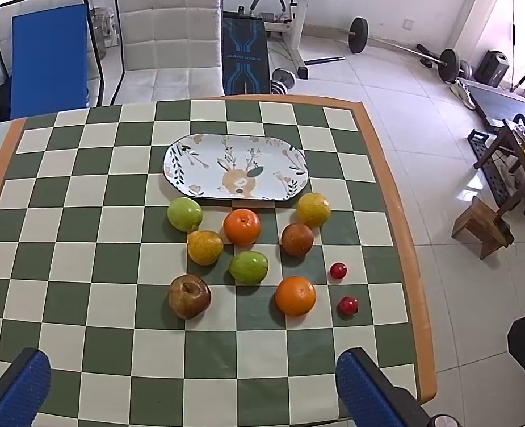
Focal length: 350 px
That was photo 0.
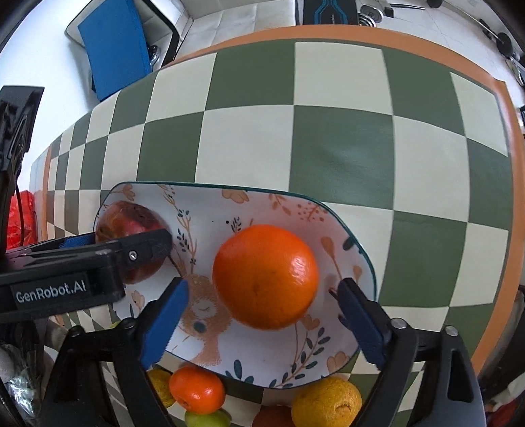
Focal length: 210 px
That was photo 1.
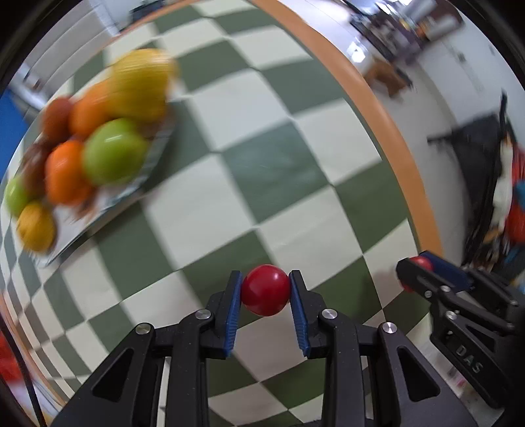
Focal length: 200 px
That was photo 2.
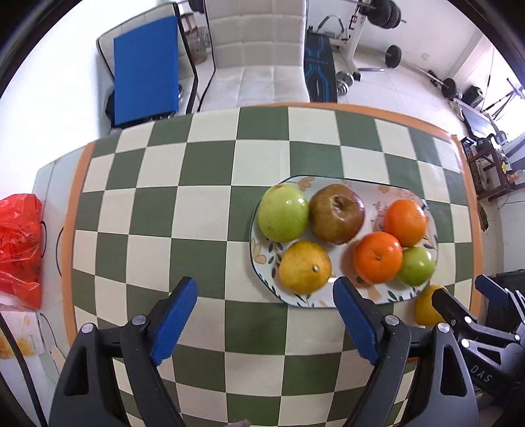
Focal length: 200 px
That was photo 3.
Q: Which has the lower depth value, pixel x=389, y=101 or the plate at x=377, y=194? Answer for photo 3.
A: the plate at x=377, y=194
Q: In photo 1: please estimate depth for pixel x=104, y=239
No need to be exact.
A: 123mm
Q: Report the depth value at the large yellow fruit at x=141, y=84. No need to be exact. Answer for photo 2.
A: 94mm
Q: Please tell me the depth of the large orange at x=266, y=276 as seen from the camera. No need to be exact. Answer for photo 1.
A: 99mm
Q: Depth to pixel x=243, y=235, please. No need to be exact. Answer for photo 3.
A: 255mm
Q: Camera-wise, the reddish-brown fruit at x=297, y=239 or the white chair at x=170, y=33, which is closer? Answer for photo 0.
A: the reddish-brown fruit
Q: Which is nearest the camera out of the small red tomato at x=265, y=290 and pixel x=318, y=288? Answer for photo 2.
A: the small red tomato at x=265, y=290
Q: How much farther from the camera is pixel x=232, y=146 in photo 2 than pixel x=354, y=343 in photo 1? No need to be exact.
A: 61mm
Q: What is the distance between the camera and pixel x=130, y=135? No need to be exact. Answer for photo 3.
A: 294mm
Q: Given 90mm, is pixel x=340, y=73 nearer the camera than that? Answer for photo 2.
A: nope
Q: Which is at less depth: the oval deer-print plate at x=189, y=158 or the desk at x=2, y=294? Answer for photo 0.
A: the desk
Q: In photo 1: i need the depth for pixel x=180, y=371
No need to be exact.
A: 158mm
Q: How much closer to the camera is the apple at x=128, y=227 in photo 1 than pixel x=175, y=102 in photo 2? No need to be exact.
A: 46mm
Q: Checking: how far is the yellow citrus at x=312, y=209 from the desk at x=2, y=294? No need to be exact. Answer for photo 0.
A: 566mm
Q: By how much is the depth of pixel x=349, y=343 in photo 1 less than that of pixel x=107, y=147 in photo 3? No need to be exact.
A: 177mm
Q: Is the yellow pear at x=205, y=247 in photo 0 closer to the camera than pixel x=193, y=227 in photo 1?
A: nope
